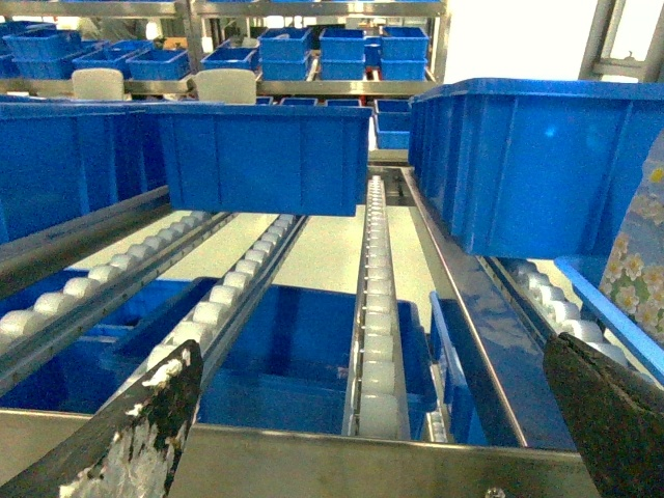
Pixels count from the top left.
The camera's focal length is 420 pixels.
* **forward reach from fingertips to the flowered bag (centimetres):** 18.3
* **side shift to align with the flowered bag (centimetres; use signs: + is right):** +21.2
